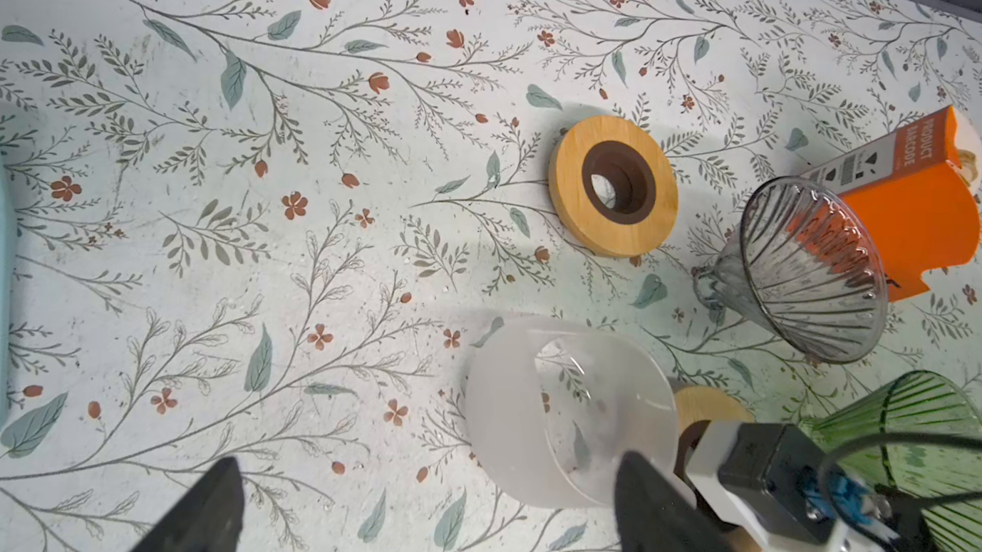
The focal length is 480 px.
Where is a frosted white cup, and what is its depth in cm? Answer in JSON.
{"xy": [566, 390], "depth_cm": 32.2}
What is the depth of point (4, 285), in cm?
24.1
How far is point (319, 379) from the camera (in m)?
0.28
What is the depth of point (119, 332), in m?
0.27
